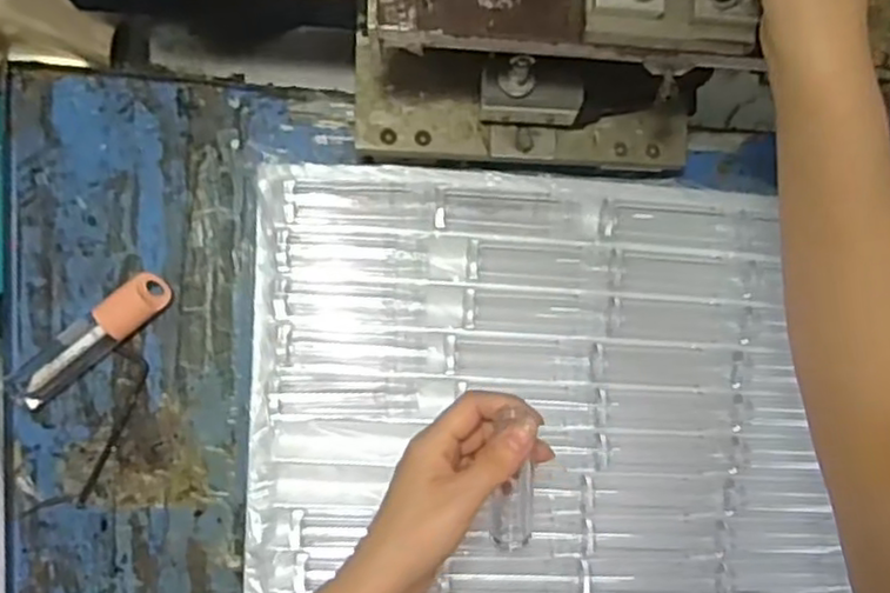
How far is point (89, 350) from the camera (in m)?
0.467
